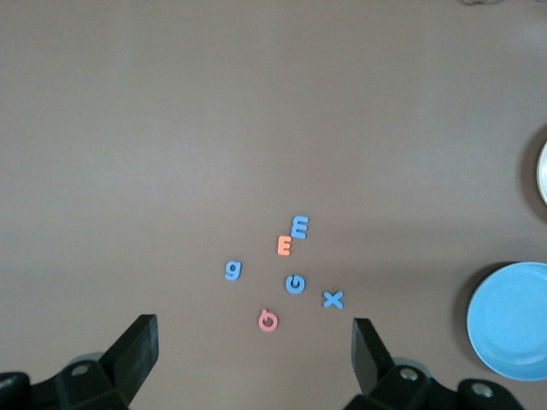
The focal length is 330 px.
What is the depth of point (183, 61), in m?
0.563
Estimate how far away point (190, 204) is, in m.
0.572
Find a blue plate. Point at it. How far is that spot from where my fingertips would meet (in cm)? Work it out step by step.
Where the fingertips would meet: pixel (255, 333), depth ≈ 16.4 cm
Blue plate: pixel (514, 320), depth ≈ 56.2 cm
Forward = object depth - fingertip depth = 56.2 - 16.4 = 39.8 cm
Right of the fingertips ≈ 41.7 cm
Down from the fingertips ≈ 13.0 cm
Total distance = √(forward² + right² + down²) = √(39.8² + 41.7² + 13.0²) = 59.1 cm
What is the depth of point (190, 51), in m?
0.562
